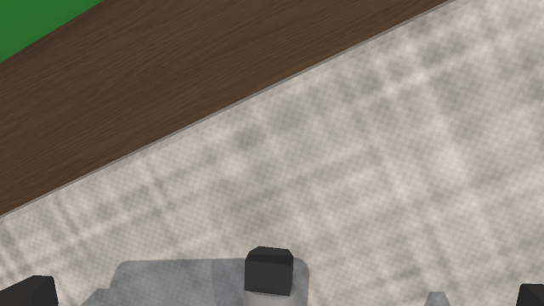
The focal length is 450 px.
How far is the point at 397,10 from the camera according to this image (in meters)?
0.809

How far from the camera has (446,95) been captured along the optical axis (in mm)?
118

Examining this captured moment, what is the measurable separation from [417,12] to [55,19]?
682mm

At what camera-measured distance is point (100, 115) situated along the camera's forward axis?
96.2 centimetres

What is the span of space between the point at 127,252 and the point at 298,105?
7.5 cm

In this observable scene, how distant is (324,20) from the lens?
2.739 feet

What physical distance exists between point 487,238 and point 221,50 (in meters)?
0.804

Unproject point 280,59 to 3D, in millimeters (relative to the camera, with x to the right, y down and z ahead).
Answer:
(17, -179, 867)

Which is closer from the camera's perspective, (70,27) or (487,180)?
(487,180)

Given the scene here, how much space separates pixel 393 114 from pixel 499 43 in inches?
1.21

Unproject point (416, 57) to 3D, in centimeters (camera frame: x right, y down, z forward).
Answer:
(3.7, -2.5, 11.7)

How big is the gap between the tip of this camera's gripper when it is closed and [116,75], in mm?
918

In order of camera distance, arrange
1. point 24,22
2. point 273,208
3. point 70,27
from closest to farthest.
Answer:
point 273,208
point 24,22
point 70,27

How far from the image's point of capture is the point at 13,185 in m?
1.047

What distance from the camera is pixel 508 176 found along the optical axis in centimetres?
12.1

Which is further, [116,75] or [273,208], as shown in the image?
[116,75]

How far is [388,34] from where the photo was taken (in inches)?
4.65

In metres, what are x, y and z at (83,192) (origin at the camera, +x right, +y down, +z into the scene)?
(-0.060, 0.013, 0.145)

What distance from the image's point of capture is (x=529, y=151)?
118 mm

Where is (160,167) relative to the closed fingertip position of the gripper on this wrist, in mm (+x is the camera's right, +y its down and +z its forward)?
(-37, -26, 42)

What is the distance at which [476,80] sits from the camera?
11.6 cm

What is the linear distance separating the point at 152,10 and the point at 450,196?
86.1 cm

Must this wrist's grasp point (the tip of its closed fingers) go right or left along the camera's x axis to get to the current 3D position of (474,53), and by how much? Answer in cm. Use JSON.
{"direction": "right", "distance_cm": 4.9}

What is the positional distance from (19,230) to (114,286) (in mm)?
37

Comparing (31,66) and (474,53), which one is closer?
(474,53)

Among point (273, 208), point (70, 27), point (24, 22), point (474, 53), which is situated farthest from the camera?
point (70, 27)
